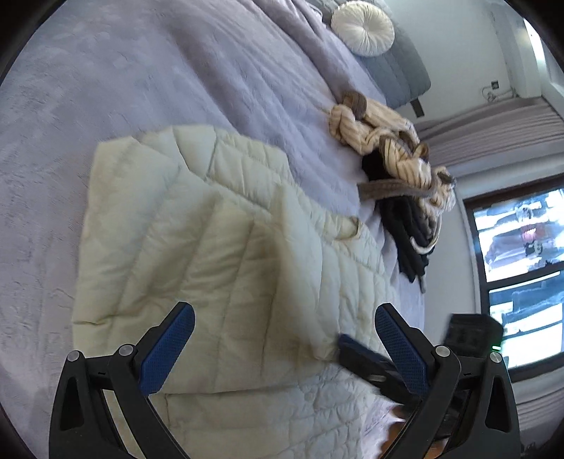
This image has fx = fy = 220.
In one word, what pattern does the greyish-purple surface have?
Marbled
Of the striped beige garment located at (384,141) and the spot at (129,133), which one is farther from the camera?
striped beige garment located at (384,141)
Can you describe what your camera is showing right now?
A cream-colored piece of clothing lies on a greyish-purple surface in front of my black gripper with blue oval pads, with windows off to the right.
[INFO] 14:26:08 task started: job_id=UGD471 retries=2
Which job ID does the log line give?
The job ID is UGD471.
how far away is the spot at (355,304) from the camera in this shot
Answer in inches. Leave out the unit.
11.1
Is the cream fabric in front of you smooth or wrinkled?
It is wrinkled, with several creases and folds.
